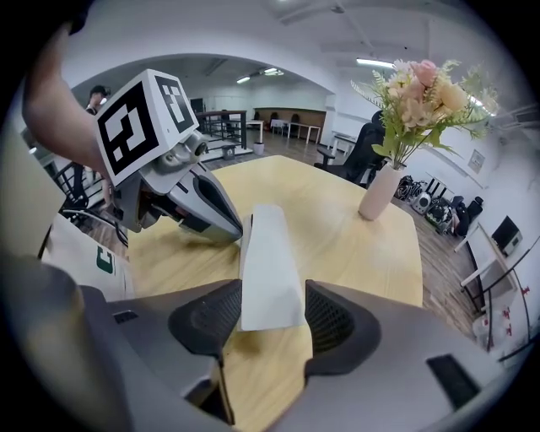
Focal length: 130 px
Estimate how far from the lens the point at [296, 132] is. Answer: 494.9 cm
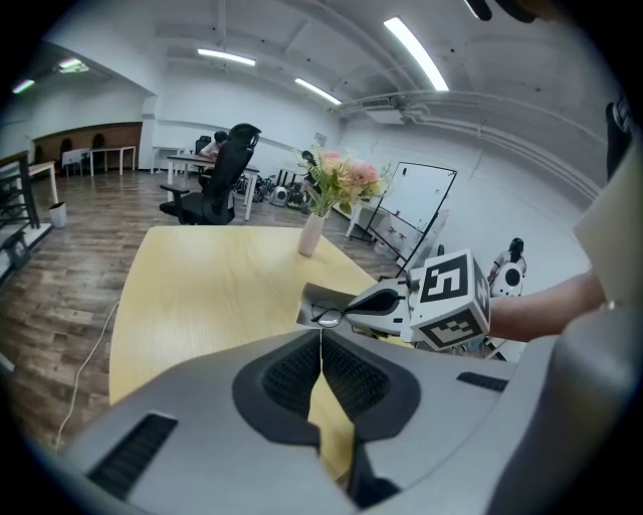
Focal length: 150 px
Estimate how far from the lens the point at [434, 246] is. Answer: 267.9 cm
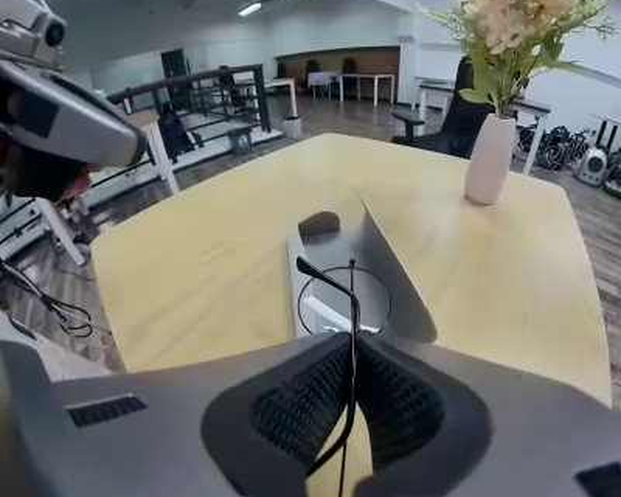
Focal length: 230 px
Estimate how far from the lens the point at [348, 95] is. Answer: 510.4 cm
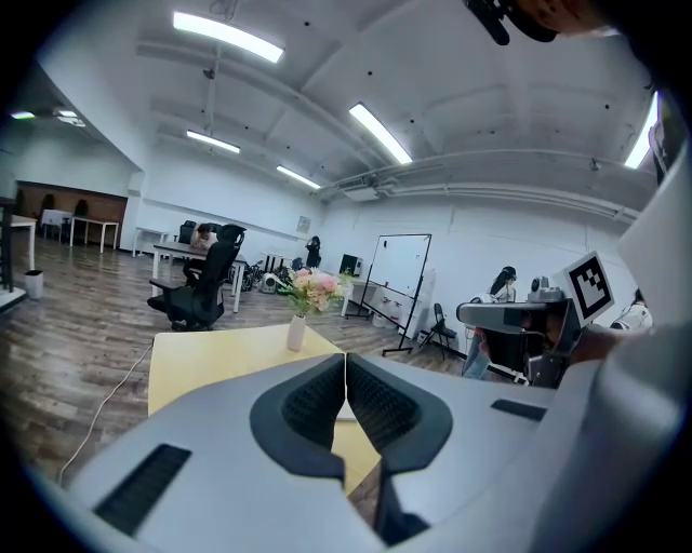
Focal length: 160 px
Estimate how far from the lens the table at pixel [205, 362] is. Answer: 35.2 cm
